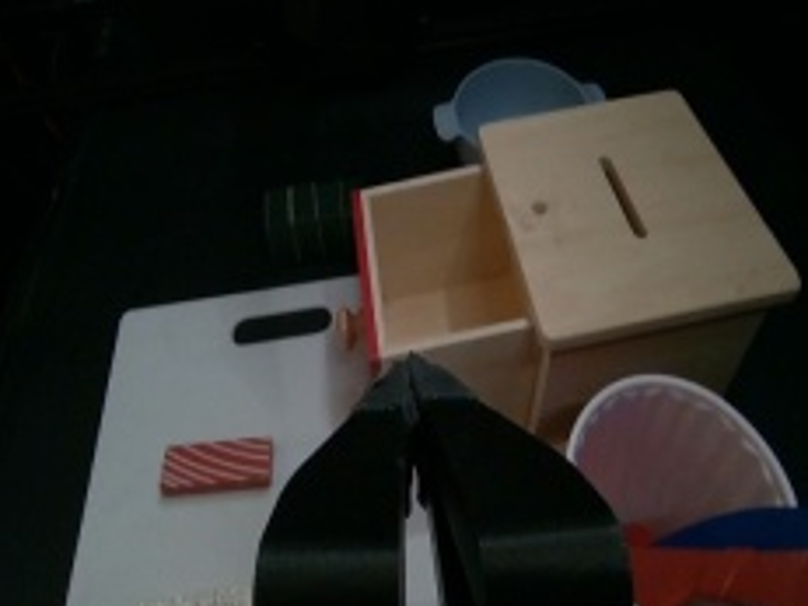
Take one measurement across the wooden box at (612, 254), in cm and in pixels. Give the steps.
True span ≈ 23.9 cm
Edge pixels: (365, 331), (756, 211)
Span in pixels = sqrt((756 - 365)^2 + (331 - 211)^2) = 409 px
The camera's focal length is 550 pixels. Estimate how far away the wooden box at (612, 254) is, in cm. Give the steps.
Distance from the camera = focal length * true span / span in pixels = 550 * 23.9 / 409 = 32.1 cm
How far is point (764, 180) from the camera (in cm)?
50.5
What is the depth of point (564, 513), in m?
0.08
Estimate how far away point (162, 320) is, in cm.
46.0
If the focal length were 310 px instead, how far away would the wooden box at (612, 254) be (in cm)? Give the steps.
Distance from the camera = focal length * true span / span in pixels = 310 * 23.9 / 409 = 18.1 cm
